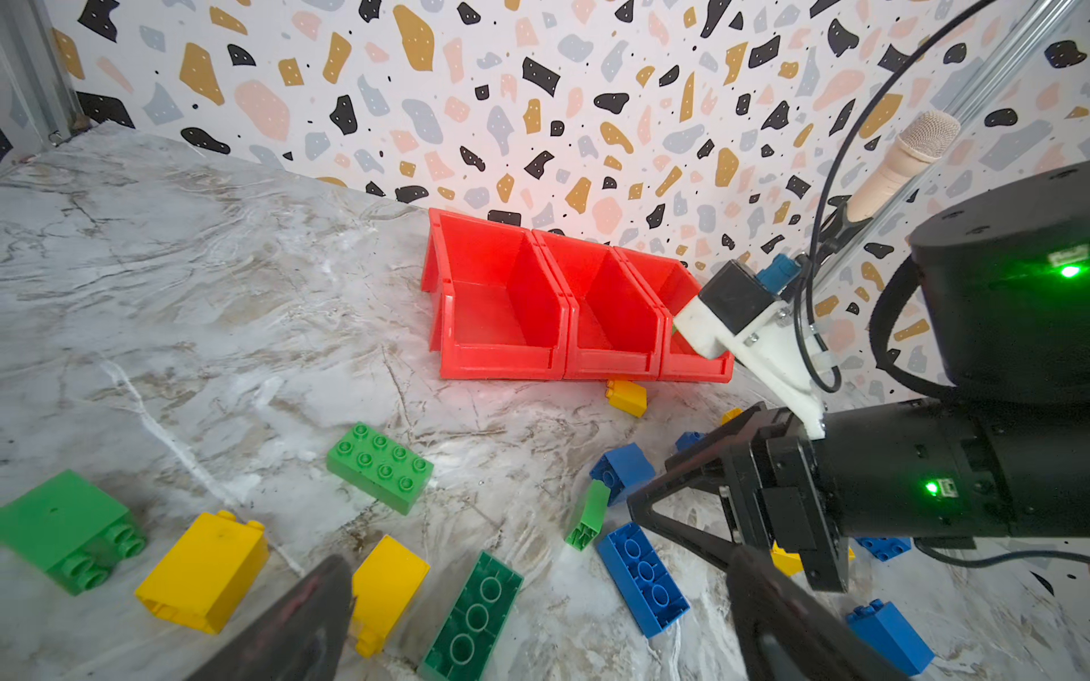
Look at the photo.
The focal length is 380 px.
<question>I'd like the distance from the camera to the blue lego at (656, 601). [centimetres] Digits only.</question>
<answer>26</answer>
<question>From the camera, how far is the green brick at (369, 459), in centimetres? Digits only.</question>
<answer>26</answer>
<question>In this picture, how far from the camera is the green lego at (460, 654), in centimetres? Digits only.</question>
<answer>21</answer>
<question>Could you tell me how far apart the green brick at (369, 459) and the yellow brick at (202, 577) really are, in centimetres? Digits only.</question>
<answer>10</answer>
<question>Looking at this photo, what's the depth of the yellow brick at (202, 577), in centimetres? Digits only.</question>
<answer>18</answer>
